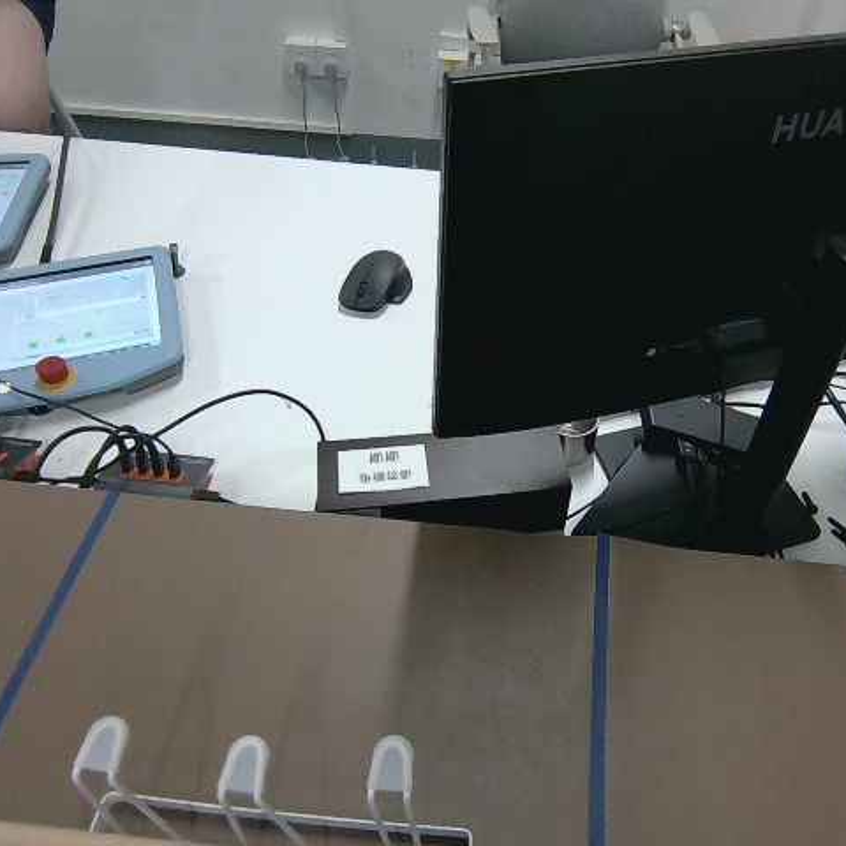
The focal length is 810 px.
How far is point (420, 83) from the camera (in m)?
2.375
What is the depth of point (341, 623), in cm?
59.7
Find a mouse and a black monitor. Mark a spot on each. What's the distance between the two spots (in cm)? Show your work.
Mouse: pixel (378, 282), depth: about 97.7 cm
Black monitor: pixel (663, 215), depth: about 54.9 cm
Difference across the image: about 25.9 cm
Depth difference = 97.7 - 54.9 = 42.8 cm
Total distance = sqrt(difference across the image^2 + depth difference^2) = sqrt(25.9^2 + 42.8^2) = 50.0 cm
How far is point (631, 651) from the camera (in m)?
0.593
